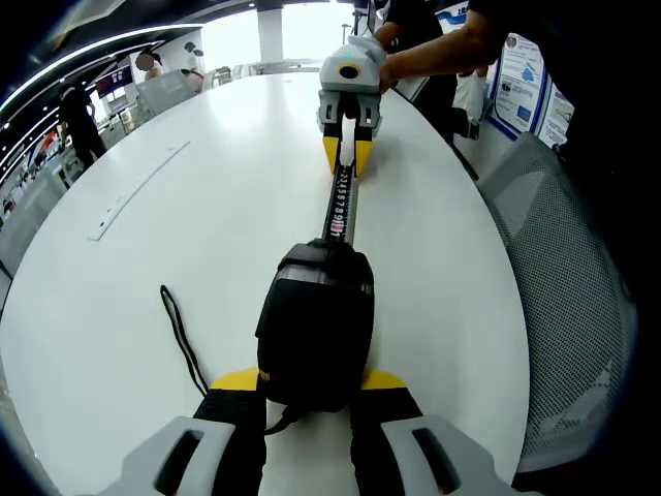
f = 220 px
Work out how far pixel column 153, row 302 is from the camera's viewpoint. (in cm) 16.3 centimetres
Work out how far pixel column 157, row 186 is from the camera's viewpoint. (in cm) 27.3 centimetres
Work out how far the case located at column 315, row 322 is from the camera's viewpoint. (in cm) 7.6 centimetres
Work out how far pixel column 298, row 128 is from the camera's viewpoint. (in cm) 38.0 centimetres
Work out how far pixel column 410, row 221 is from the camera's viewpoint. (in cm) 23.1 centimetres
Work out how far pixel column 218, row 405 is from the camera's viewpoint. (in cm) 7.0 centimetres
